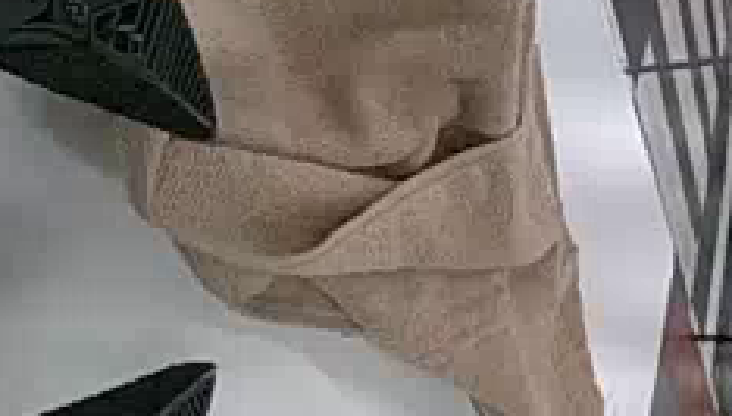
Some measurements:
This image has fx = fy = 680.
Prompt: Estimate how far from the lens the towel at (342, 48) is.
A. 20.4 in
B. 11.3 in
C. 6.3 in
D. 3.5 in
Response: B. 11.3 in

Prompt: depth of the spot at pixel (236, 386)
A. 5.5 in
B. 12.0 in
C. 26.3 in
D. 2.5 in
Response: B. 12.0 in

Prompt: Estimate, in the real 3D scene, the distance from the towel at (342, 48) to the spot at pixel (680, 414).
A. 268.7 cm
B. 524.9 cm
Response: B. 524.9 cm

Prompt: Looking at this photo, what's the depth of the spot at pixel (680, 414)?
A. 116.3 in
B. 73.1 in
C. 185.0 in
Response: C. 185.0 in

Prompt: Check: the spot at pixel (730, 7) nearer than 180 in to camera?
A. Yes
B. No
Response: B. No

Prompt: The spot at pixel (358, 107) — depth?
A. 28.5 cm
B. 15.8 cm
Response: A. 28.5 cm

